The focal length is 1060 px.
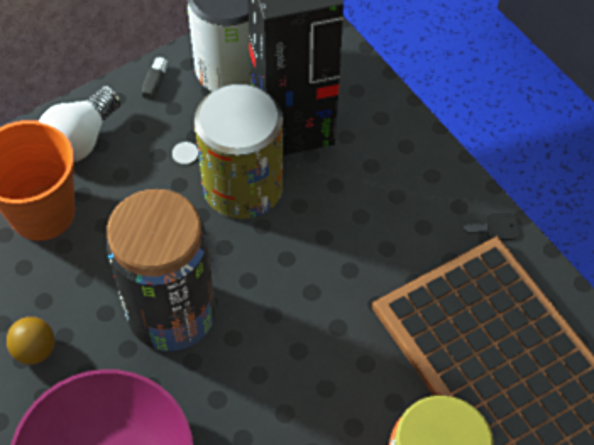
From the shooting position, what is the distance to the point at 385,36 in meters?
2.267

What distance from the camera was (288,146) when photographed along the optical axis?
989mm

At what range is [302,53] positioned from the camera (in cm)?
88.0

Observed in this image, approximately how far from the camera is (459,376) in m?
0.866

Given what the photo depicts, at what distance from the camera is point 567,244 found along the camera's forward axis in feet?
6.565

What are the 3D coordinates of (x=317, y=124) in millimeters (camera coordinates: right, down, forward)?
(18, -90, 970)

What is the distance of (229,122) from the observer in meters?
0.883

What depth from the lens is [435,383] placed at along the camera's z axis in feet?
2.840

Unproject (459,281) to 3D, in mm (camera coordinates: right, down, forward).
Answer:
(139, 51, 911)

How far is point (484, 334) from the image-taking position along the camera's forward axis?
886 mm

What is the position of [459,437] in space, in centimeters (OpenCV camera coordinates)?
(11.0, 14.7, 72.6)

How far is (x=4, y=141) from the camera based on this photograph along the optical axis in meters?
0.919
